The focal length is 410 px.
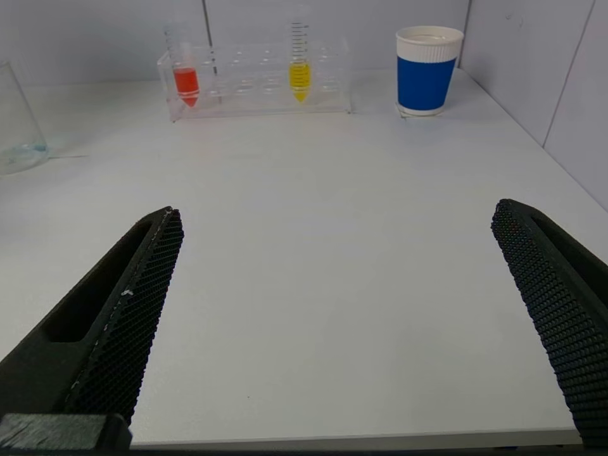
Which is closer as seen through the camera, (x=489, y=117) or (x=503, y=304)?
(x=503, y=304)

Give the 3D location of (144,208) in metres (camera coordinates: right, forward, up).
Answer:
(-0.149, 0.385, 0.019)

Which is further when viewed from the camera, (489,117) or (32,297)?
(489,117)

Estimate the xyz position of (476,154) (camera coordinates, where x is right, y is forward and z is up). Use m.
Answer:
(0.183, 0.437, 0.078)

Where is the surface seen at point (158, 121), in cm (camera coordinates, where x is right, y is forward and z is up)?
(-19.2, 54.3, 13.9)

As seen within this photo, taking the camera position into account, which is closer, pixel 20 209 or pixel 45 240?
pixel 45 240

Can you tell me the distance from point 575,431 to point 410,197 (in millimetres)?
221

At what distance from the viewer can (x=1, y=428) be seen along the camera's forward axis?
2.36 inches

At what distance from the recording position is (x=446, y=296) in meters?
0.284

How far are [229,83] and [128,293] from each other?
525 millimetres

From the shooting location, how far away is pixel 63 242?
35.1 centimetres

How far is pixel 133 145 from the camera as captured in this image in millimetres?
488

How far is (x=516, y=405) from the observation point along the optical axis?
21.9 centimetres

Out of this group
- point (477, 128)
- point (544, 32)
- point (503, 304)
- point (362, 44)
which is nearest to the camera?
point (503, 304)

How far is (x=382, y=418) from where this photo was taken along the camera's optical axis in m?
0.217

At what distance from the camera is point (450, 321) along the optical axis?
10.46 inches

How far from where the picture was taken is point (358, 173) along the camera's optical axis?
417 mm

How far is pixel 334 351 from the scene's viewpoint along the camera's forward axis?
0.827 feet

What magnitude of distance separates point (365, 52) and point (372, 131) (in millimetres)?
239

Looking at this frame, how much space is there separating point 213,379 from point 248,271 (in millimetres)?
91

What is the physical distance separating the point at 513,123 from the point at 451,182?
0.166m

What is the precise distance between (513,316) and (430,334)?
0.191 ft

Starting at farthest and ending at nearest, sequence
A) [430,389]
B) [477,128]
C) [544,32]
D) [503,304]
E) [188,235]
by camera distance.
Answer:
[477,128] → [544,32] → [188,235] → [503,304] → [430,389]
